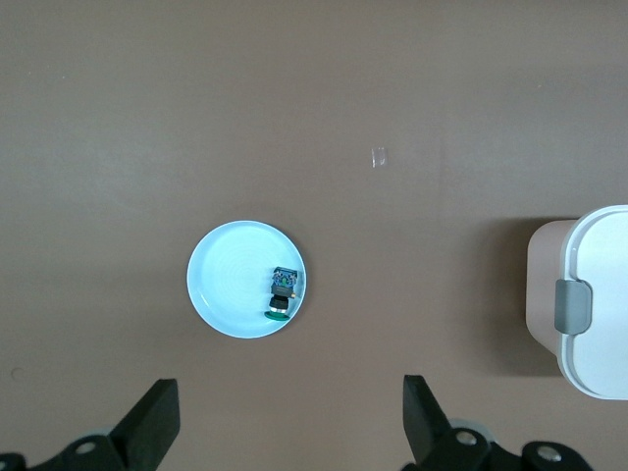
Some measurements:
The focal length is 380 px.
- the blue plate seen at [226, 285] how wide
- 185 millimetres
